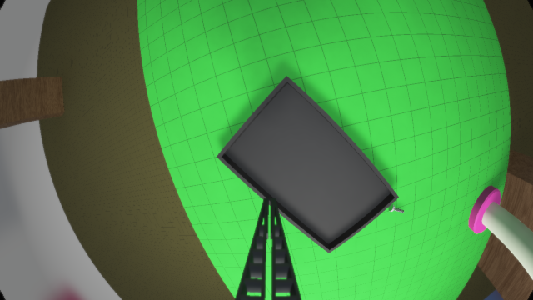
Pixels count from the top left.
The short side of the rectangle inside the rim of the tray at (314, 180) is 10 centimeters.
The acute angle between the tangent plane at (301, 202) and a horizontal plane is 0°.
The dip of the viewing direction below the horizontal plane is 74°.
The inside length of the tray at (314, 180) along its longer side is 17 centimeters.
